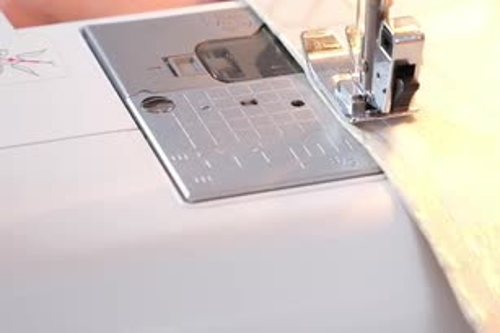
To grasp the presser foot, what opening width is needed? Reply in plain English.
roughly 2.5 cm
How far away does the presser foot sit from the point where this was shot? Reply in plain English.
Roughly 56.1 cm.
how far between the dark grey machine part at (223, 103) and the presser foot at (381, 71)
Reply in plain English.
4.3 cm or so.
